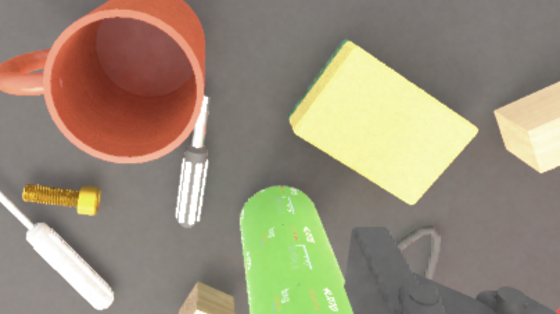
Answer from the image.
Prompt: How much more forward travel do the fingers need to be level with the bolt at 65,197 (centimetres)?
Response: 19.5 centimetres

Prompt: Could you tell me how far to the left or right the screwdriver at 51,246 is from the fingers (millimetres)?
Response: left 98 millimetres

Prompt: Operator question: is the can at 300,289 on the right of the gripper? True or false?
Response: true

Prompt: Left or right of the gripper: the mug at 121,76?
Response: left

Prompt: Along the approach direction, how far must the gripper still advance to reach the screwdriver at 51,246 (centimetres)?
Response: 19.2 centimetres

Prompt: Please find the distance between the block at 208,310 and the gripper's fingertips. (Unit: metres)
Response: 0.255 metres

